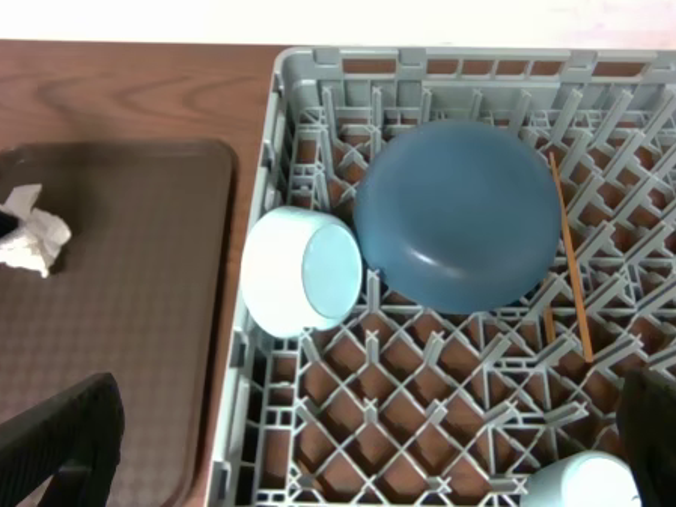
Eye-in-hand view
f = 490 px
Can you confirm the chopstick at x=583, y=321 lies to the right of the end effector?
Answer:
yes
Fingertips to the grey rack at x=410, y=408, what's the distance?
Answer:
Looks like 37.7 centimetres.
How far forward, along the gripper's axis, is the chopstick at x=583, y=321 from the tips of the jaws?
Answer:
I'd say 31.7 centimetres.
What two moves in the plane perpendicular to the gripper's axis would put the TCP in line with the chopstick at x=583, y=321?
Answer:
To center the chopstick at x=583, y=321 on the tool axis, the gripper moves 20.1 centimetres to the right and 19.7 centimetres down.
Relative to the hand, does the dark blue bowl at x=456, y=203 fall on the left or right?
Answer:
From what I can see, right.
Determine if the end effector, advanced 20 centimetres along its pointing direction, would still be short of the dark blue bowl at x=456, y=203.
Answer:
yes
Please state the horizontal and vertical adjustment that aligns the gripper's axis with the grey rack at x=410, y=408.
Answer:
To line the gripper up with the grey rack at x=410, y=408 in its own frame, it should move 3.5 centimetres to the right and 26.1 centimetres down.
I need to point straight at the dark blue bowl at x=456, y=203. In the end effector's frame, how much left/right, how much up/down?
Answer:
Shift 7.4 centimetres to the right and 8.4 centimetres down.
